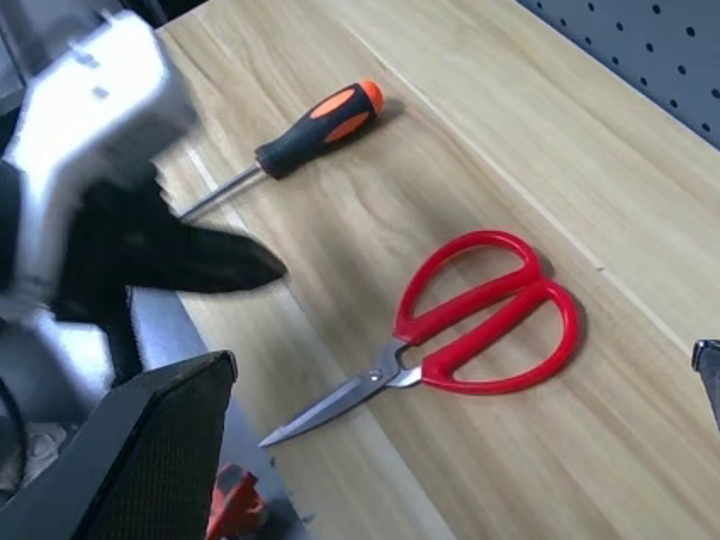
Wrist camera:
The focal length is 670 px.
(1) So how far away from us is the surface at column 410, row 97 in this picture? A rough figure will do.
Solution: It's 17 in away.
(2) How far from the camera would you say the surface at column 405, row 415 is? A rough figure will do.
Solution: It's about 12 in away.
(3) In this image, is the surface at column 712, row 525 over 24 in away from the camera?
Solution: no
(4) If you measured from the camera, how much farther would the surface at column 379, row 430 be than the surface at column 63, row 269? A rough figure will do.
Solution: Around 3 in, I think.
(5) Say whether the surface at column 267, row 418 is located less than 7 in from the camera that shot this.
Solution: no
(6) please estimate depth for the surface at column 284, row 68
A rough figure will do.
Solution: I'd estimate 19 in.
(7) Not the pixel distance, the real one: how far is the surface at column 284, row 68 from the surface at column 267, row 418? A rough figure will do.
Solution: They're about 10 in apart.
